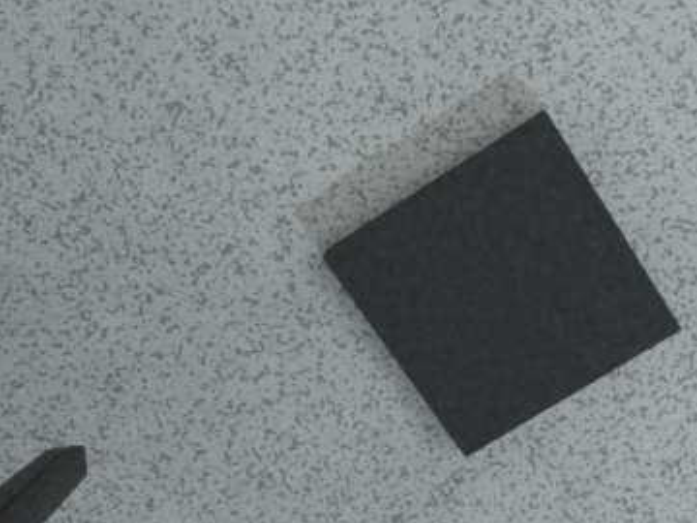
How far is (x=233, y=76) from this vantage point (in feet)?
0.557

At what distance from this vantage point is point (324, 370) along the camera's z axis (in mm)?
188

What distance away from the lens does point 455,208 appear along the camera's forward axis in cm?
16.4

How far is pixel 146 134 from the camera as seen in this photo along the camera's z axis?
0.580ft

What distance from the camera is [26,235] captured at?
188 mm

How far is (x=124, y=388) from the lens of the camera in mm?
197

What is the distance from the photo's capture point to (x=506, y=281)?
16.7 cm

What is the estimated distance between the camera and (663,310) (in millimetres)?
164

